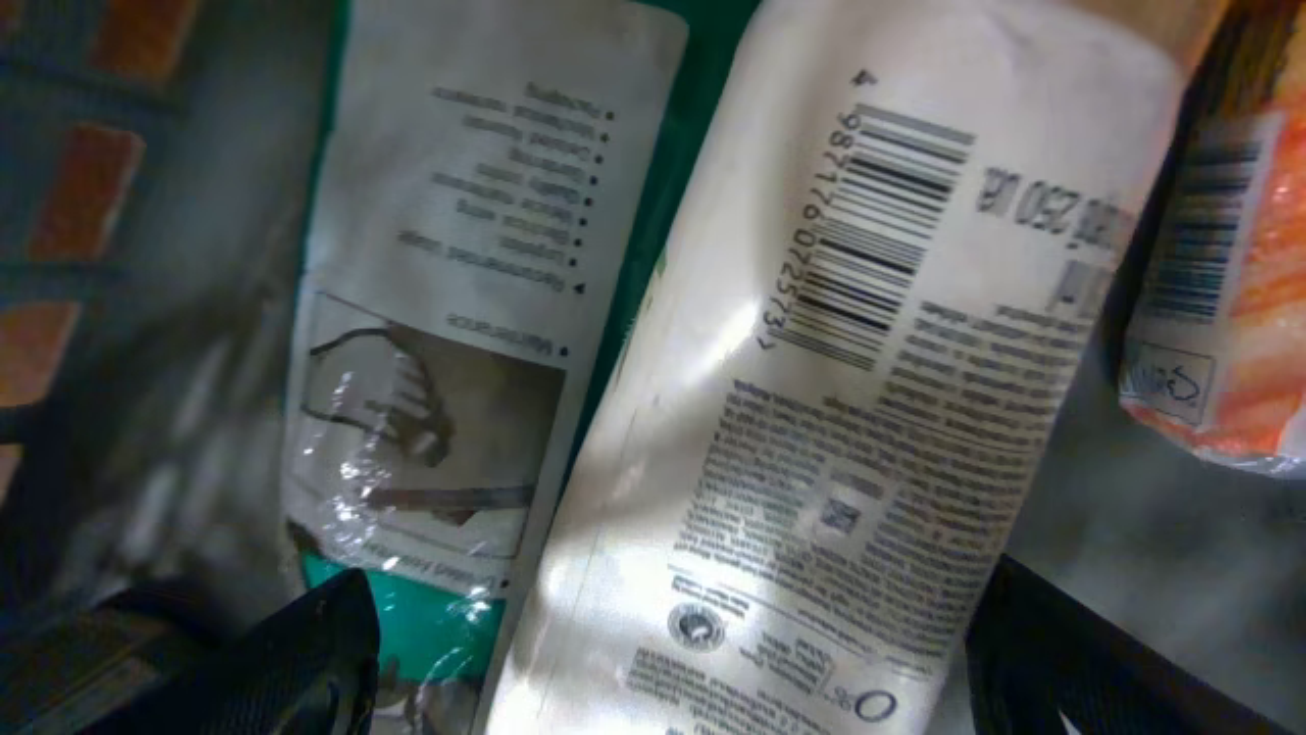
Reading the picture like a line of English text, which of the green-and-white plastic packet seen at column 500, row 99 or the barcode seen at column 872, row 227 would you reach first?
the green-and-white plastic packet
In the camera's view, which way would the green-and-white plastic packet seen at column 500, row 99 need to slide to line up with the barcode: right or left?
right
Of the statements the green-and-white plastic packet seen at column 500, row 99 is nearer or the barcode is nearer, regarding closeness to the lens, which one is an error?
the green-and-white plastic packet is nearer
